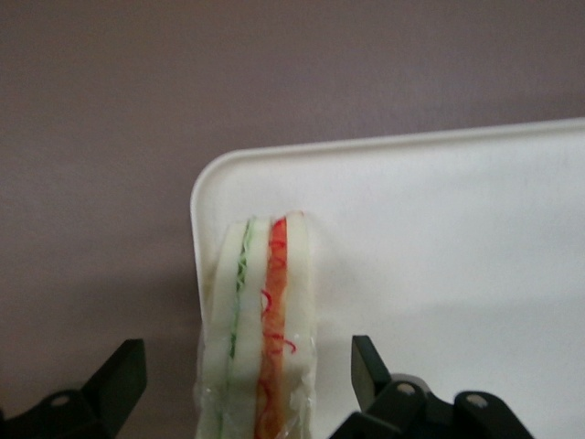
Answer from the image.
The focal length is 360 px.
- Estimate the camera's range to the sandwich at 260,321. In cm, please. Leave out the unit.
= 17.8
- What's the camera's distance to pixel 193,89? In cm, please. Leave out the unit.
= 22.6
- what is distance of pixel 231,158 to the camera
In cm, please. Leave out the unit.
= 22.5
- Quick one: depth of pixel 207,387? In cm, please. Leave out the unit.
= 16.2
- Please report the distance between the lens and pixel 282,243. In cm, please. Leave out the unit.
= 20.9
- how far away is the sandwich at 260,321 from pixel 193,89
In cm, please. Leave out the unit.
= 15.1
